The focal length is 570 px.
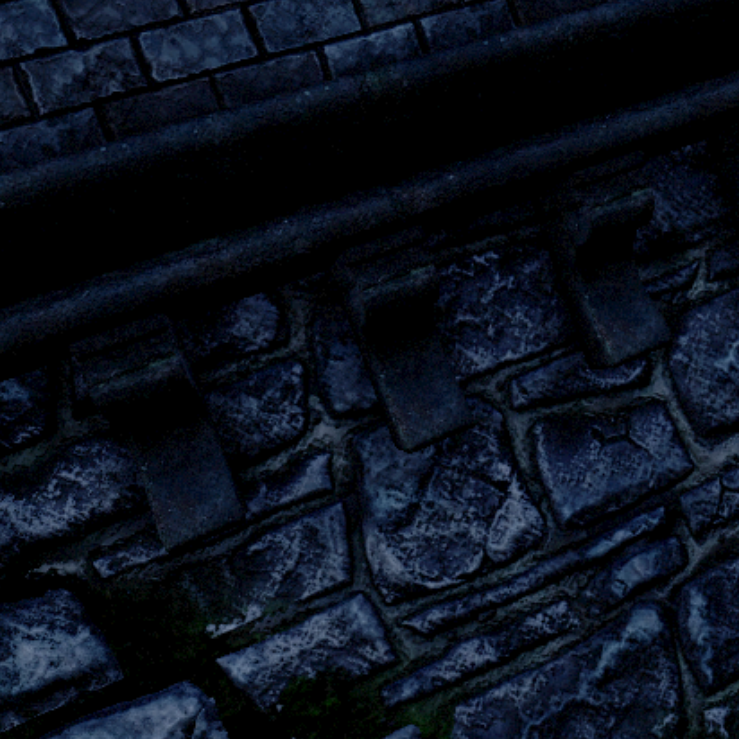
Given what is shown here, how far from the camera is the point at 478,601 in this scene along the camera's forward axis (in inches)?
102

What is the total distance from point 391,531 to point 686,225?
206cm

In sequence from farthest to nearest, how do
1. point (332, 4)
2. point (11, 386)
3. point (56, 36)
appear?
point (11, 386)
point (332, 4)
point (56, 36)

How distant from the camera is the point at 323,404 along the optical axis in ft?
8.07

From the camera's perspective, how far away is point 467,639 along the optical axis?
2.57 meters

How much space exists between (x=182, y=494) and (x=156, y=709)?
918mm

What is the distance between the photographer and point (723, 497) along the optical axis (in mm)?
2855

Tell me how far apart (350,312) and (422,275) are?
0.37 metres

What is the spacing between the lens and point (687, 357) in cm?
283

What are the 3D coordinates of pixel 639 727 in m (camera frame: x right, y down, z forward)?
(1.28, 1.70, 2.74)

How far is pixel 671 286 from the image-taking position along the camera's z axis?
2814 mm

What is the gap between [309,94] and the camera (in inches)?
75.1

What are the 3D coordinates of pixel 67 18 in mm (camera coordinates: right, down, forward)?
(-960, -1112, 1813)

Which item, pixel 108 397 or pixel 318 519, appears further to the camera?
pixel 318 519

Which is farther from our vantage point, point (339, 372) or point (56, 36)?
point (339, 372)

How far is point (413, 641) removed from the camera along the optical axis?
2.52 metres

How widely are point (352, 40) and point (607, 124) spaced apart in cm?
105

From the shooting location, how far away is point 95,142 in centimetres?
182

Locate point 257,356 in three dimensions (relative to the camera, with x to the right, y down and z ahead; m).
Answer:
(-0.47, -0.05, 2.41)

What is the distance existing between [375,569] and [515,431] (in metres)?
0.88

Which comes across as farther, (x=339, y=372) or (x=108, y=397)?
(x=339, y=372)

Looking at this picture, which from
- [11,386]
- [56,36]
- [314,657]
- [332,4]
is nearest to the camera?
[56,36]

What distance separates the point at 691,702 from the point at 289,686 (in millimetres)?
1958
